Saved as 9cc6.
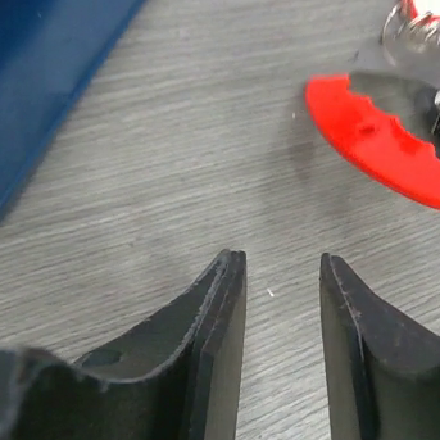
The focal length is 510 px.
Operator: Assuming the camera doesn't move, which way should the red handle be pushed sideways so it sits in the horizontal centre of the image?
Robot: left
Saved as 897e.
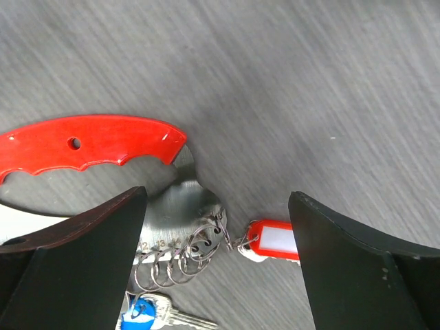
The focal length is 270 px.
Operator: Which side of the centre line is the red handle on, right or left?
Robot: left
